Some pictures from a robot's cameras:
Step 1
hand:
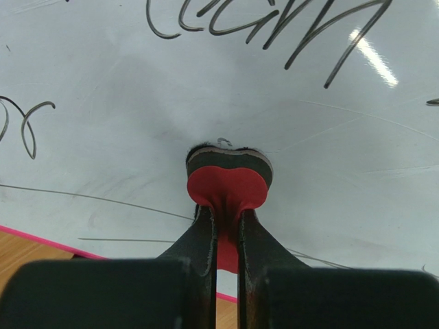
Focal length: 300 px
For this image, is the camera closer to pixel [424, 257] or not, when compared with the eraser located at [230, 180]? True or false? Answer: False
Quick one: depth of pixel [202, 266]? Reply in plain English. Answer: The estimated depth of pixel [202, 266] from the camera is 74 mm.
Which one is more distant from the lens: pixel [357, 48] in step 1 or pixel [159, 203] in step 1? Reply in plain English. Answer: Between pixel [357, 48] in step 1 and pixel [159, 203] in step 1, the one lying at greater depth is pixel [159, 203] in step 1.
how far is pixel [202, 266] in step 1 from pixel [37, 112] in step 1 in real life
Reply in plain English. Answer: Going straight from pixel [37, 112] in step 1 to pixel [202, 266] in step 1 covers 116 mm.
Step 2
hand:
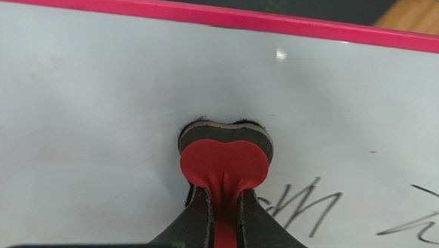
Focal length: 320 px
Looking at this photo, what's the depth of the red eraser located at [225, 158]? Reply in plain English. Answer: The camera is separated from the red eraser located at [225, 158] by 120 mm.
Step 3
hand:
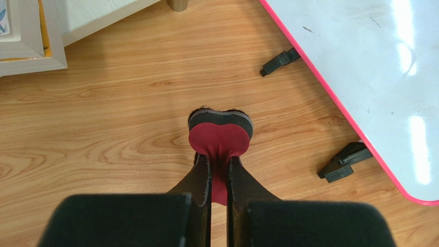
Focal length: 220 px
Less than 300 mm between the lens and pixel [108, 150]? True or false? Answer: True
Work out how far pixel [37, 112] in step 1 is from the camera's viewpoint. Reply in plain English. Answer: The scene depth at pixel [37, 112] in step 1 is 141 mm.
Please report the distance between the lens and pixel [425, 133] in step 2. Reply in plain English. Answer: From the look of it, pixel [425, 133] in step 2 is 130 mm from the camera.
